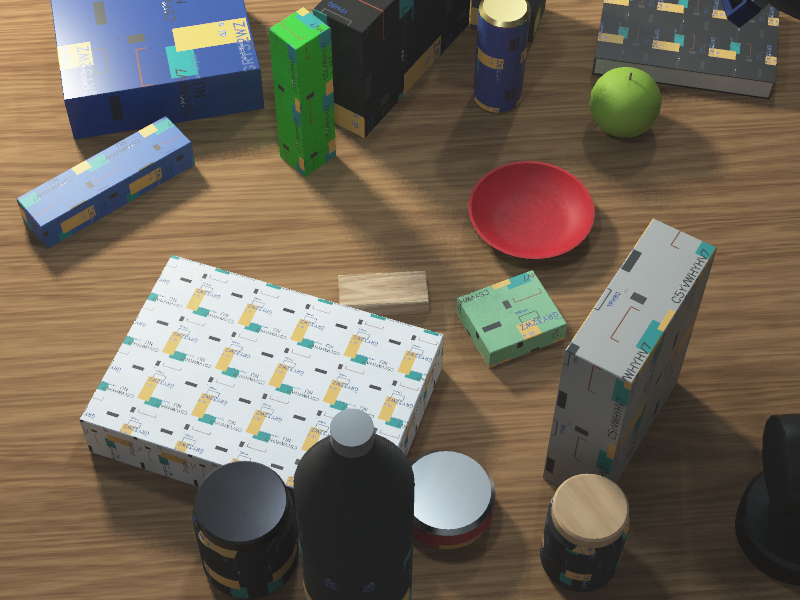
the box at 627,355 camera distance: 1.16 meters
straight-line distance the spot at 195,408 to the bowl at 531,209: 0.42 meters
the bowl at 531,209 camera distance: 1.51 meters
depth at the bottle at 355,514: 1.03 meters
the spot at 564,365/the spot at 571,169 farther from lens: The spot at 571,169
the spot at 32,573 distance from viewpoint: 1.28 meters
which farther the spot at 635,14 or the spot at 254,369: The spot at 635,14
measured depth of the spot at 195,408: 1.31 meters
